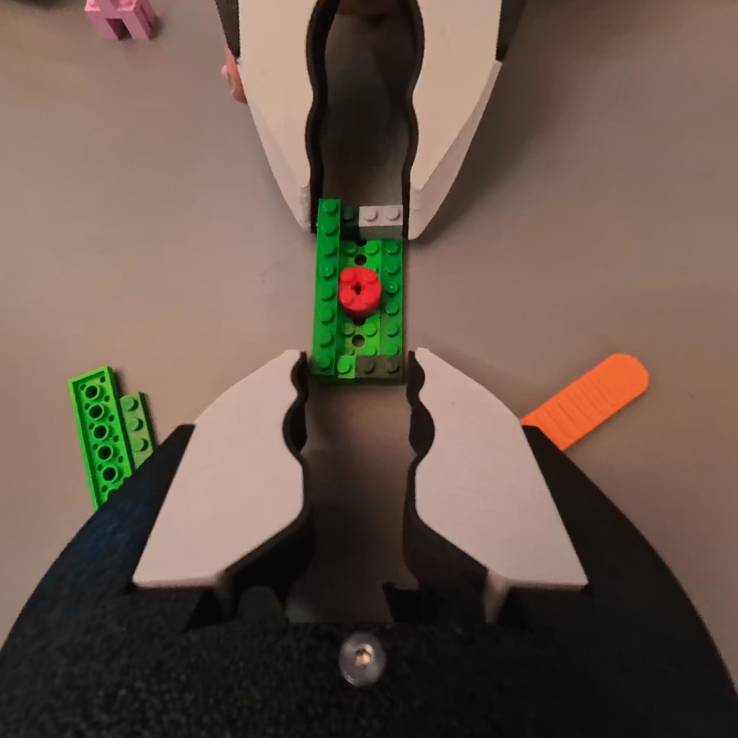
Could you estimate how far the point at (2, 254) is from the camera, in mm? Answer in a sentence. Looking through the camera, the point at (2, 254) is about 169 millimetres away.
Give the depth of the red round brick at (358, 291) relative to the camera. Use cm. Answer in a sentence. In camera coordinates, the red round brick at (358, 291) has a depth of 14.6 centimetres.
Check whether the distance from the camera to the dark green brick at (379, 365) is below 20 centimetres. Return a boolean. true
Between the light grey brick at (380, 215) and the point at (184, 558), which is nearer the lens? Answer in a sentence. Of the point at (184, 558) and the light grey brick at (380, 215), the lower depth value goes to the point at (184, 558).
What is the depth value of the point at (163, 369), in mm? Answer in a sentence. Along the camera's viewing axis, the point at (163, 369) is 152 millimetres out.
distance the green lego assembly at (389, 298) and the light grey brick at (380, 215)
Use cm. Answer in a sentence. The distance separating the green lego assembly at (389, 298) and the light grey brick at (380, 215) is roughly 3.0 centimetres.
